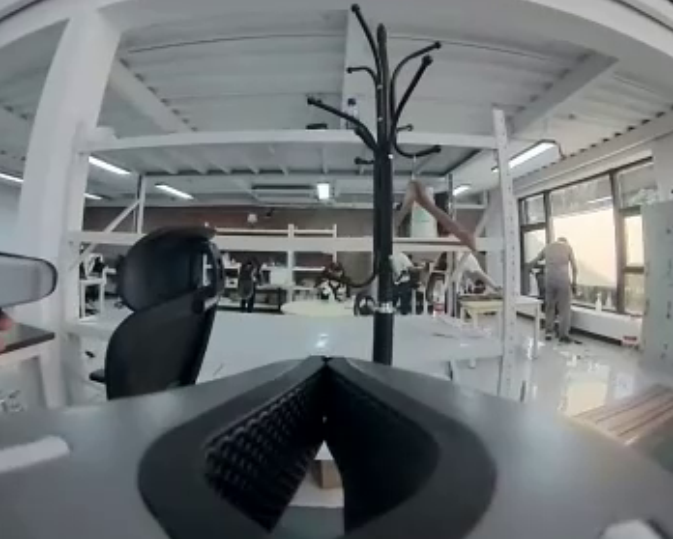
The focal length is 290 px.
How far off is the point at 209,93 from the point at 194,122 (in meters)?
0.772

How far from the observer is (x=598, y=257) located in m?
3.652

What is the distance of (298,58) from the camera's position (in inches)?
72.35

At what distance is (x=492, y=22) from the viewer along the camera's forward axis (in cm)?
109.3

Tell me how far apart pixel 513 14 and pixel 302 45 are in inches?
54.70

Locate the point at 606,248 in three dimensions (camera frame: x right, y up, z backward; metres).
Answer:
(4.059, 0.156, -3.495)

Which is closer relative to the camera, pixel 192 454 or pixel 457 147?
pixel 192 454

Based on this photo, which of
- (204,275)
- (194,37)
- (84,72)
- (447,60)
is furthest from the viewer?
(447,60)

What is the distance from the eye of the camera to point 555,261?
11.866 ft

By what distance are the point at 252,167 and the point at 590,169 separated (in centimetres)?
476.5

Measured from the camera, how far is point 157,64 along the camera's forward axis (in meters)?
1.779

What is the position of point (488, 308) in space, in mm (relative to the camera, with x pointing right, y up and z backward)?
(1827, -510, -3350)

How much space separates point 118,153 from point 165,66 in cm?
133.2

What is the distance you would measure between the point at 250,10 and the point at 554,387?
12.608ft

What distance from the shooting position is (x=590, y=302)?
12.702 feet

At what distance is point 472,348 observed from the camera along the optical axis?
108.1 centimetres

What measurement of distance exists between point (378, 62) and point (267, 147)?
2.255ft

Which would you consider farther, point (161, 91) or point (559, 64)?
point (161, 91)

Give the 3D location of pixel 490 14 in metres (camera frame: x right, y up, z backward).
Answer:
(0.808, 1.274, -1.043)

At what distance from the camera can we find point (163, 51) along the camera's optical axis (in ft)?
5.295

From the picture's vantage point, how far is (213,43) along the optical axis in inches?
63.09

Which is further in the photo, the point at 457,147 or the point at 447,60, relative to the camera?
the point at 447,60

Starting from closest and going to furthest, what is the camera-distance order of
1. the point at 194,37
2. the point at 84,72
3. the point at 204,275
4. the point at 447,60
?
the point at 204,275
the point at 84,72
the point at 194,37
the point at 447,60
